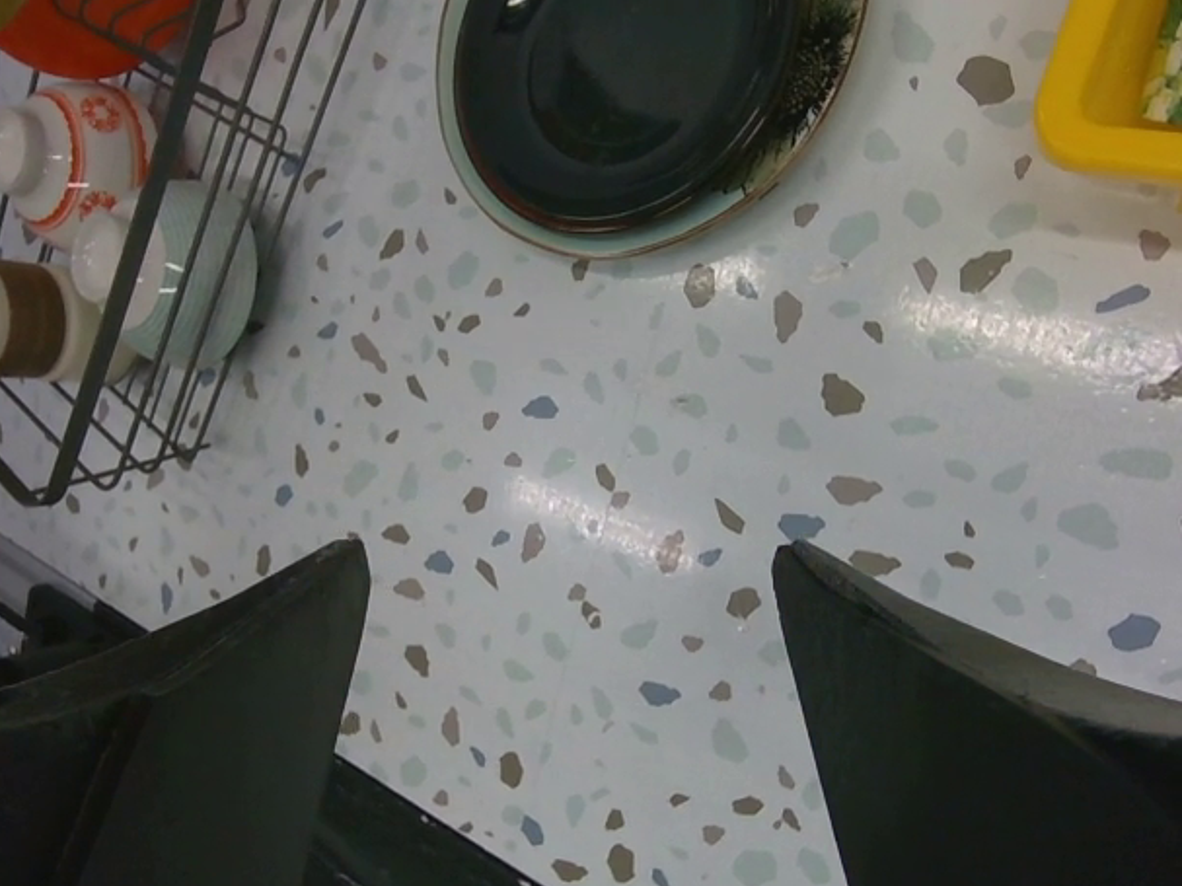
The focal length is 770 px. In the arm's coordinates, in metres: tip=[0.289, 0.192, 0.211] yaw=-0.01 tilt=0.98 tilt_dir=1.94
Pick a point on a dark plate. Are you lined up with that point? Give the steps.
Dark plate: at (608, 100)
Spot straight below the gripper: (794, 510)
Error right in the picture ≈ -0.072 m
Error up in the picture ≈ 0.176 m
Picture right, in the arm's axes = (cos(yaw), sin(yaw)) = (cos(-0.01), sin(-0.01)) = (1.000, -0.010)
Picture up, in the arm's axes = (-sin(yaw), cos(yaw)) = (0.010, 1.000)
Move = error right × picture right + error up × picture up = -0.072 × (1.000, -0.010) + 0.176 × (0.010, 1.000) = (-0.070, 0.177) m
New position = tip + move = (0.289, 0.192) + (-0.070, 0.177) = (0.219, 0.369) m
Distance to move = √((-0.070)² + 0.177²) = 0.190 m
Lined up (within 0.02 m)? 0.190 ≥ 0.02, so no
